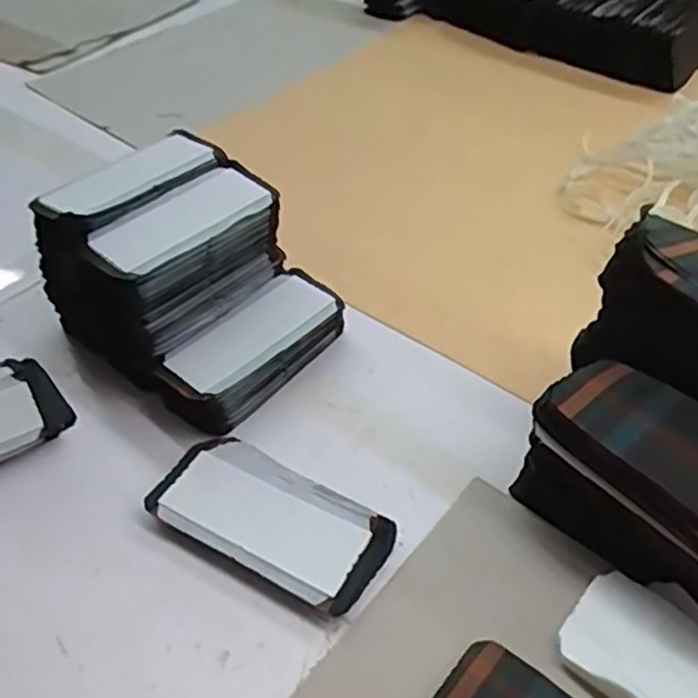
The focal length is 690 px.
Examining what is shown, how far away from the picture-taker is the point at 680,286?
0.444 m

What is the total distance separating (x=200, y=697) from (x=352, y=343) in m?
0.306

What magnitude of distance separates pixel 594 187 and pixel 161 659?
0.638 meters

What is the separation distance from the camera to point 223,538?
0.475m

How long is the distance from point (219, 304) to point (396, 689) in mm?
330

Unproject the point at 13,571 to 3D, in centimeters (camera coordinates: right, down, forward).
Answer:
(-23.0, 15.3, 47.6)

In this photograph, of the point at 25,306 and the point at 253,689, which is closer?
the point at 253,689

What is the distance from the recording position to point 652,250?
0.456 metres

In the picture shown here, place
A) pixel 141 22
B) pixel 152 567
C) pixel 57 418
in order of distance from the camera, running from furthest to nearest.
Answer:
1. pixel 141 22
2. pixel 57 418
3. pixel 152 567

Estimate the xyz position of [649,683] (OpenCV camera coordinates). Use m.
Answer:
(0.177, 0.197, 0.408)

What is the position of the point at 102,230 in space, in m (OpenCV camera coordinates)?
(-0.195, -0.094, 0.549)

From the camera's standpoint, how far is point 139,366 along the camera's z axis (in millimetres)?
580

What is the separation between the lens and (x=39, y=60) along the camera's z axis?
0.991 m

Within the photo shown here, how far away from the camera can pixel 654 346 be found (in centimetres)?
50.4

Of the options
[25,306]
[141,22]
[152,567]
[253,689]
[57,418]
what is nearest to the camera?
[253,689]

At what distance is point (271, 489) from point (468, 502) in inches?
5.63

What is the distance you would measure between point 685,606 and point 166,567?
13.53 inches

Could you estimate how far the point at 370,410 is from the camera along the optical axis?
0.572 metres

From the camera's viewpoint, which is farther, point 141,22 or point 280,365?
point 141,22

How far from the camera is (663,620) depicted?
43.2cm

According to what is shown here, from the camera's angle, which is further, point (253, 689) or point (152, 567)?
point (152, 567)

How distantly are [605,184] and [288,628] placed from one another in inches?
23.05

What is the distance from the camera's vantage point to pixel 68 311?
616mm
